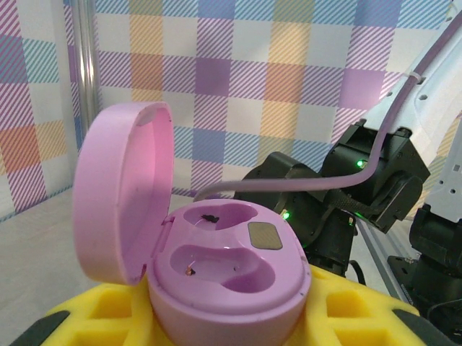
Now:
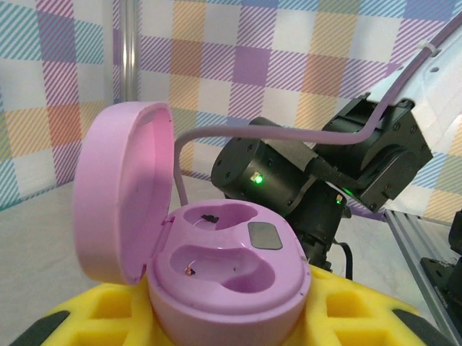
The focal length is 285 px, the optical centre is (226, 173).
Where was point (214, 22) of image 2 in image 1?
[172, 35]
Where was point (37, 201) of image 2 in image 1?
out of view
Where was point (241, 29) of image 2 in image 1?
[200, 41]
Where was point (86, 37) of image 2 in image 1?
[38, 56]
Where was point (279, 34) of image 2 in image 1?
[237, 44]
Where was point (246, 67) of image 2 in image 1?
[208, 78]
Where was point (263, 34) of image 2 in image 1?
[221, 45]
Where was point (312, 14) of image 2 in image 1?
[268, 23]
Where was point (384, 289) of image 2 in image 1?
hidden
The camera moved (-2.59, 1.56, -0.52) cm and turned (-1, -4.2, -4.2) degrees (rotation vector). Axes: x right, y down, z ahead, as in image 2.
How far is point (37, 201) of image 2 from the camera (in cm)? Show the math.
In image 1: out of view, so can't triangulate
Depth by eye ≈ 54.5 cm
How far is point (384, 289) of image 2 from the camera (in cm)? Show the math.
In image 1: hidden, so can't triangulate
Depth by eye ≈ 42.8 cm
